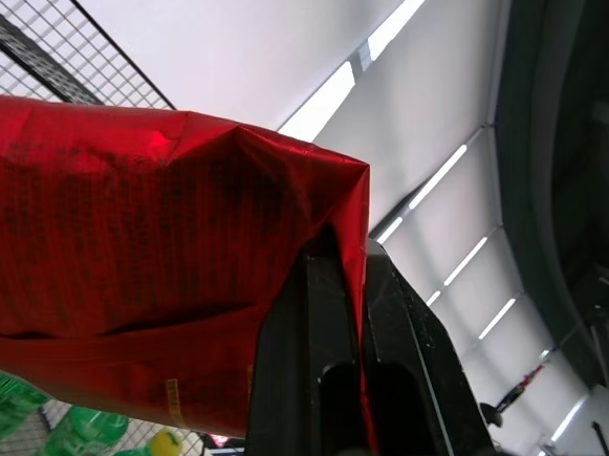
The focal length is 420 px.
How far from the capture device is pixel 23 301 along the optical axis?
0.112 m

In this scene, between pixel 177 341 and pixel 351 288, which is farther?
pixel 177 341

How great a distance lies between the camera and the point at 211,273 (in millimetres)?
105

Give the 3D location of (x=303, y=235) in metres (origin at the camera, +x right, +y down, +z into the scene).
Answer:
(0.000, 0.002, 0.089)

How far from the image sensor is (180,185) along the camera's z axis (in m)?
0.092

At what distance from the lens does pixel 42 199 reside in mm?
97

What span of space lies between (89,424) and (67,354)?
33.0 centimetres

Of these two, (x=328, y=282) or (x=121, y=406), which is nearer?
(x=328, y=282)

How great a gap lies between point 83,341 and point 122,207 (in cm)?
4.6

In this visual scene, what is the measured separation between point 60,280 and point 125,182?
3.6 centimetres

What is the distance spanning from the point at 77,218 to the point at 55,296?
0.087 ft

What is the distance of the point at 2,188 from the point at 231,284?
59 mm

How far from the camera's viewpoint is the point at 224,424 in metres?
0.110

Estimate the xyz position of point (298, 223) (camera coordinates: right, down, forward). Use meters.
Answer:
(-0.001, -0.001, 0.089)

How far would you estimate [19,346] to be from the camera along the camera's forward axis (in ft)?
0.394

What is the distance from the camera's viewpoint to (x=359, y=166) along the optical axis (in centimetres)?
8.2

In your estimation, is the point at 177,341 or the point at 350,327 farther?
the point at 177,341

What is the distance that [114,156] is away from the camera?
0.093m

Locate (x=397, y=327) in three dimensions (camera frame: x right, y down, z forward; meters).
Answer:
(0.015, 0.016, 0.066)

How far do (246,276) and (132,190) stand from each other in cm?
3.4

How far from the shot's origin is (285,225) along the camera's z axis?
9.2 centimetres
